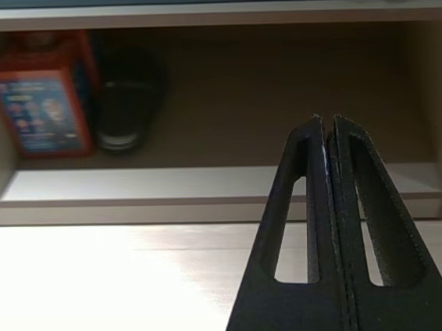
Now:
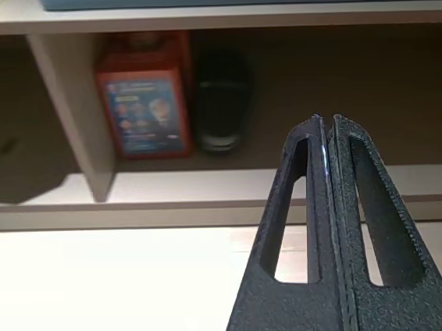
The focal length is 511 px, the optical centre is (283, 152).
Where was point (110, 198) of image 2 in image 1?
[7, 196]
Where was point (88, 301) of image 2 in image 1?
out of view
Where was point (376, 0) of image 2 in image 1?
[228, 1]
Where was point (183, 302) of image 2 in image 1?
[69, 299]
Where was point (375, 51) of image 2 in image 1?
[294, 53]
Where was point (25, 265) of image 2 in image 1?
out of view
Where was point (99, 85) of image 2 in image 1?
out of view
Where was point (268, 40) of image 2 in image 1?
[190, 41]
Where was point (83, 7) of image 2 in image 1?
out of view
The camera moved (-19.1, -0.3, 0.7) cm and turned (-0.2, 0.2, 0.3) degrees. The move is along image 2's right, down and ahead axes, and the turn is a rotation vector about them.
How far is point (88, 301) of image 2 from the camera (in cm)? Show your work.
In image 1: out of view, so can't triangulate
Depth by eye ≈ 83.0 cm
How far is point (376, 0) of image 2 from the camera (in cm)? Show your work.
In image 1: (228, 1)
Lens distortion: small
Corrected for the turn = (228, 1) rotated by (0.2, -0.2, -0.3) degrees = (225, -1)
Parallax in x = 225 − 376 = -151 px
Pixels from centre = 225 − 283 = -58 px
Depth = (focal length × move right − pixels from centre × move ahead) ÷ parallax = (511 × (-19.1) − (-58) × 0.7) ÷ (-151) = (-9760.1 − (-40.6)) ÷ (-151) = -9719.5 ÷ (-151) = 64.4 cm
